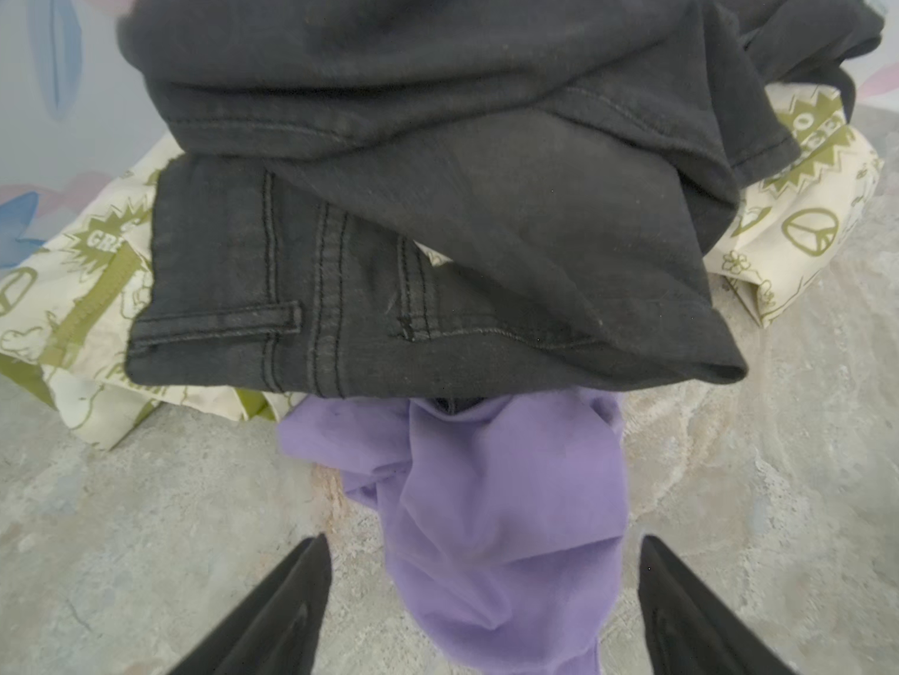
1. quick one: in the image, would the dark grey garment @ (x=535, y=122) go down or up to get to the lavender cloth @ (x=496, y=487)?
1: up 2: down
2
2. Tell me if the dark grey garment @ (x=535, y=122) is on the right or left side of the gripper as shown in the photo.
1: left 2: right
2
